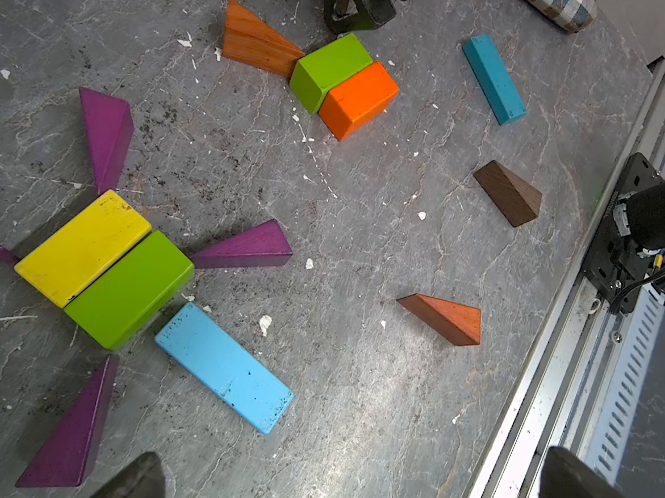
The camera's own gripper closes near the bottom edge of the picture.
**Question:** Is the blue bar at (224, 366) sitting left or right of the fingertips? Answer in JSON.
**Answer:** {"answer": "left"}

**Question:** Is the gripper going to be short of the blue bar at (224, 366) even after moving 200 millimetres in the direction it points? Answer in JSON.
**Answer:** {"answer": false}

